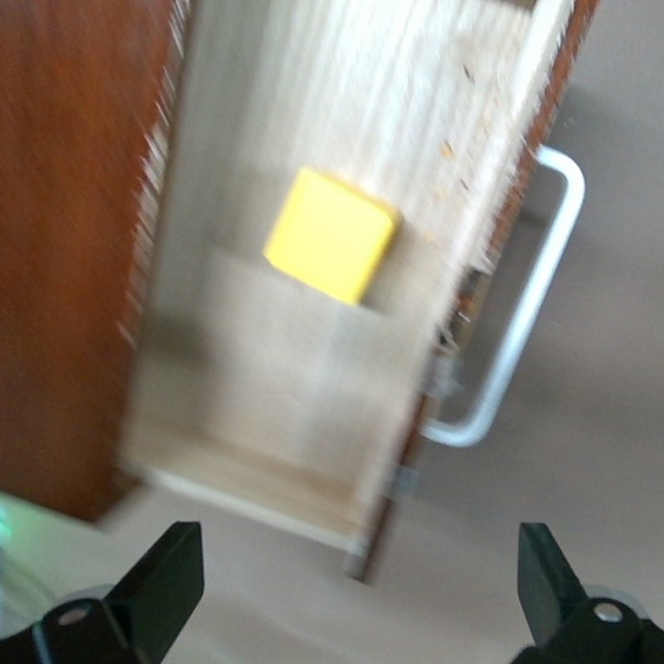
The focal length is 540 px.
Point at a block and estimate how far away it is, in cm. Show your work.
Location: (329, 235)
Endpoints: (281, 210), (381, 260)
Span in the image = sqrt((381 - 281)^2 + (260 - 210)^2) = 112 px
True span: about 5.4 cm
Depth = focal length * true span / span in the image = 540 * 5.4 / 112 = 26.0 cm
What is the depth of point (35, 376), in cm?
25.8
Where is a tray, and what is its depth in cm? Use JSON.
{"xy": [295, 400], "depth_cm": 34.4}
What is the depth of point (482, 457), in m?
0.465
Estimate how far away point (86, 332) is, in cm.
24.7
